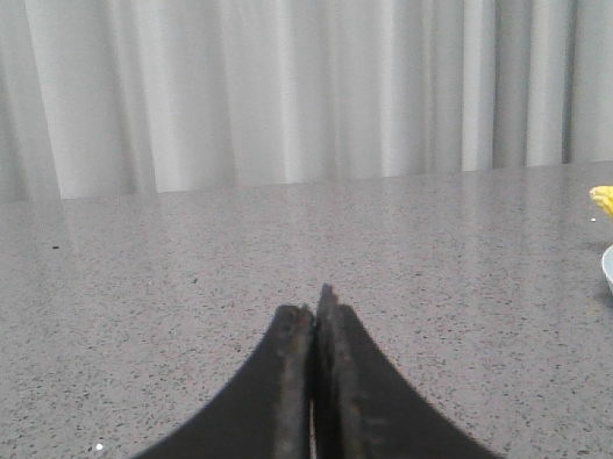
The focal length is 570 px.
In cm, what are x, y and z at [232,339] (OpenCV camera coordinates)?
(-4.7, 6.9, 36.2)

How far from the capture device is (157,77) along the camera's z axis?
0.70 meters

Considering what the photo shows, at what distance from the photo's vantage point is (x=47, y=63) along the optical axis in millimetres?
700

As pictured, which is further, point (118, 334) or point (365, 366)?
point (118, 334)

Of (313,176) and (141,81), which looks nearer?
(141,81)

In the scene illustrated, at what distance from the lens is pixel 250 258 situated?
49.7 cm

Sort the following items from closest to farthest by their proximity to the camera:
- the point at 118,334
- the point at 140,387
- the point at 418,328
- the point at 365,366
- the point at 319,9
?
1. the point at 365,366
2. the point at 140,387
3. the point at 418,328
4. the point at 118,334
5. the point at 319,9

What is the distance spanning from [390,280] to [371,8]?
41.7 centimetres

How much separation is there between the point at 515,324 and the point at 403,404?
295mm

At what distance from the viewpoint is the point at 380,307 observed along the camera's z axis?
38.7 centimetres

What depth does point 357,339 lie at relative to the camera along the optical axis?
0.10 meters

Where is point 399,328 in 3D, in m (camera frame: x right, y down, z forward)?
(0.058, 0.062, 0.357)

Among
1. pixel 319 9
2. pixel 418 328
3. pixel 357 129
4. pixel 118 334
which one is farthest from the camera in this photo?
pixel 357 129

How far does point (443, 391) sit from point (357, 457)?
0.777ft

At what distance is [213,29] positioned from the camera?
2.315ft

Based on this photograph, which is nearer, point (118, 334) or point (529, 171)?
point (118, 334)

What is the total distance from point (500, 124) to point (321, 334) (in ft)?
2.37

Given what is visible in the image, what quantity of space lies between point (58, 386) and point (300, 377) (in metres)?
0.28

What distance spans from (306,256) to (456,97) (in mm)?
370

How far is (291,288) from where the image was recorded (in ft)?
1.41

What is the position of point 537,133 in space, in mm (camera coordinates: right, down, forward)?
(309, -129, 756)

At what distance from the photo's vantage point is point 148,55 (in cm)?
69.6

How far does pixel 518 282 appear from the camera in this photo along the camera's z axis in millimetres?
409
